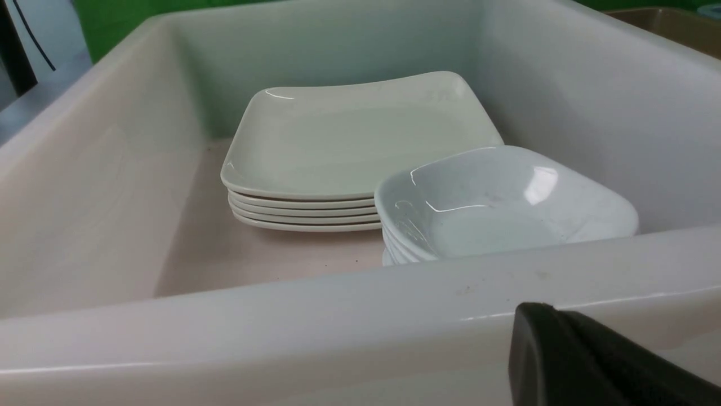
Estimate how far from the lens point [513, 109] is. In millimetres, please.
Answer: 513mm
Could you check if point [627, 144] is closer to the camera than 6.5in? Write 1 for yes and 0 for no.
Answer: 0
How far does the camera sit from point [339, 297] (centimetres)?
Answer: 14.6cm
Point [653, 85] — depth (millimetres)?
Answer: 313mm
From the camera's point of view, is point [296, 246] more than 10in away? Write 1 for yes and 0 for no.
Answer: 1
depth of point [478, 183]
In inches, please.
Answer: 12.6in
